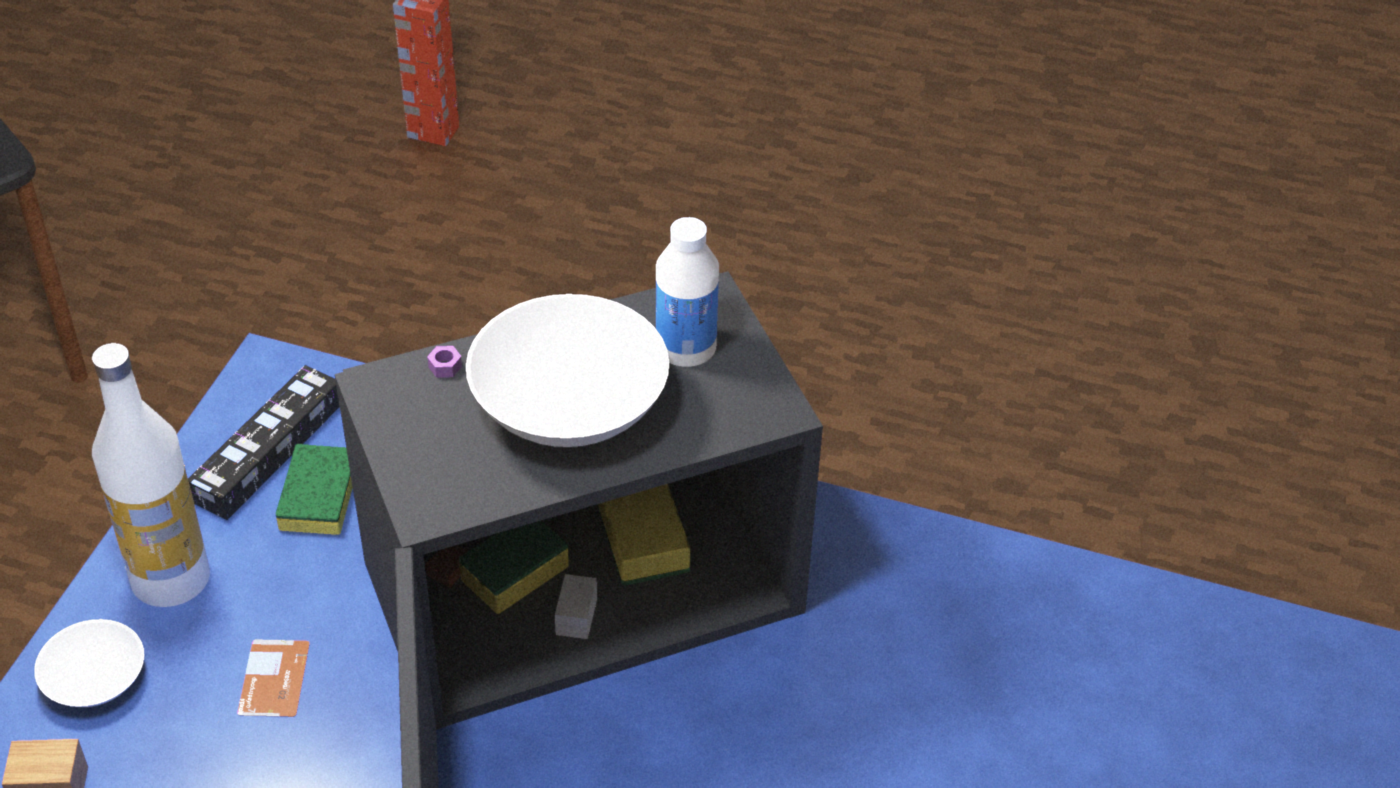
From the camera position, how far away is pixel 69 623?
188.6 cm

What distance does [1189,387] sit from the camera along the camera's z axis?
3400 mm

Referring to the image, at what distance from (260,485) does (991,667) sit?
29.54 inches

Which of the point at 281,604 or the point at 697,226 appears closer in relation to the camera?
the point at 697,226

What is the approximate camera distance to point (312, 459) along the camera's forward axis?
2.004m

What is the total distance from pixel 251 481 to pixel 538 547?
31.5 cm

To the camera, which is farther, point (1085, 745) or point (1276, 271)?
point (1276, 271)

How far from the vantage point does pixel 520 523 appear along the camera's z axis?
5.436 feet

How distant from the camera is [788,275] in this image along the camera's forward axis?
357.8 centimetres

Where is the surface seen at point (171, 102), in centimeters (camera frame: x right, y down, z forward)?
(-103.6, -57.1, 389.2)

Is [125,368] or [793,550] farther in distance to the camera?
[793,550]

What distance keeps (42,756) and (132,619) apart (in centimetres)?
19.3

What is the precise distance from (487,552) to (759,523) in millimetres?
263

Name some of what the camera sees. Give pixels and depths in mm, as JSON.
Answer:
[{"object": "bowl", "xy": [89, 663], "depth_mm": 1849}]

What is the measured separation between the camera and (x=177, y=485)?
5.942 feet

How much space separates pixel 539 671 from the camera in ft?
6.030

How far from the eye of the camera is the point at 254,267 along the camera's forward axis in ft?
11.695

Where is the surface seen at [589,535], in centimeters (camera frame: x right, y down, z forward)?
(-10.9, 13.9, 195.3)
